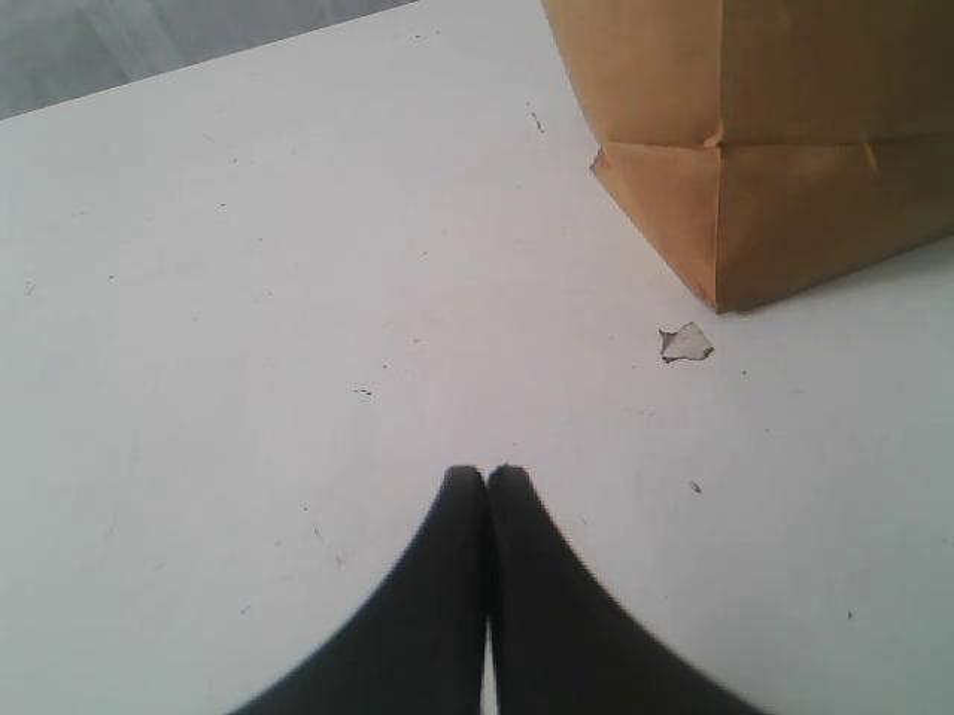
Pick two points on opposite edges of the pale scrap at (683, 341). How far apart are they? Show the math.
Actual span ≈ 1.9 cm
Edge pixels: (661, 344), (708, 339)
Span in the image = √((708 - 661)² + (344 - 339)²) = 47 px
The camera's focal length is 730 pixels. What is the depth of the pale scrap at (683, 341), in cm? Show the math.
Depth = focal length · actual span / span in the image = 730 · 1.9 / 47 = 29.5 cm
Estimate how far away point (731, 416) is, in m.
0.272
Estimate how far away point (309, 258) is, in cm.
40.8
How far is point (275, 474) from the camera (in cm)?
30.0
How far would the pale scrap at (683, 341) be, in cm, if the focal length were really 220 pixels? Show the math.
Depth = focal length · actual span / span in the image = 220 · 1.9 / 47 = 8.9 cm
